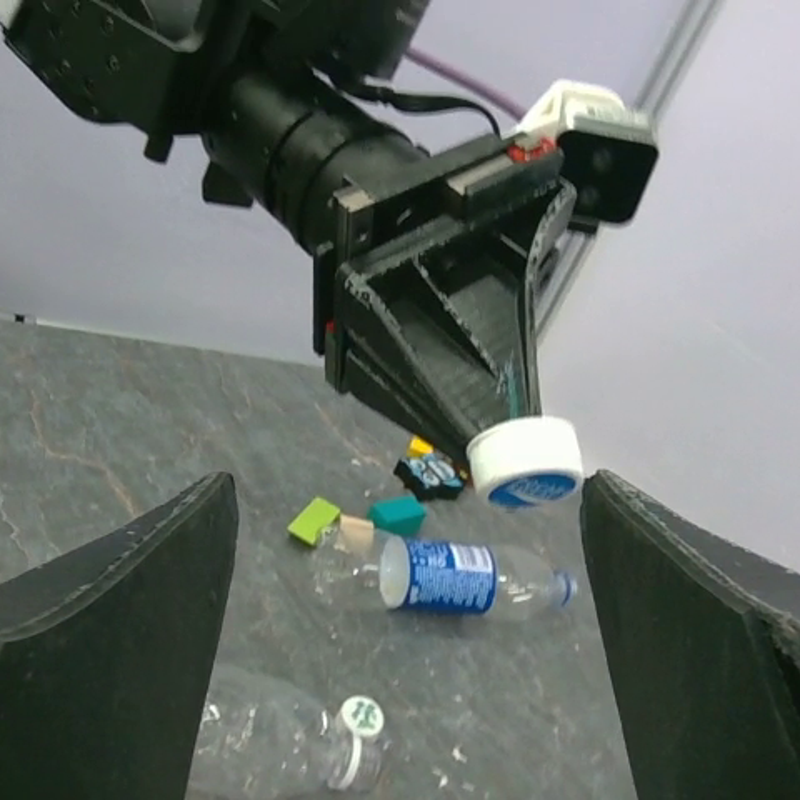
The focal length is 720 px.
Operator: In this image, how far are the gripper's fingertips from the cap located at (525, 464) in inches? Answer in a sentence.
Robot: Measured at the fingertips, my distance to the cap located at (525, 464) is 1.8 in.
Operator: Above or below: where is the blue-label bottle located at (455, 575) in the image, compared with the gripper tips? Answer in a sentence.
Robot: The blue-label bottle located at (455, 575) appears below the gripper tips in the image.
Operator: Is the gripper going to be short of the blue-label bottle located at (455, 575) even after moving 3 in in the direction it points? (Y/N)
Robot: Y
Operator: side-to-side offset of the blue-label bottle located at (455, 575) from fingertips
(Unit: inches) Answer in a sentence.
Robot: The left-right offset of the blue-label bottle located at (455, 575) with respect to the end effector is 1.2 in right.
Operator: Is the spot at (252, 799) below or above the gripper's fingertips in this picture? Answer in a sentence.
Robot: In the picture, the spot at (252, 799) is below the gripper's fingertips.
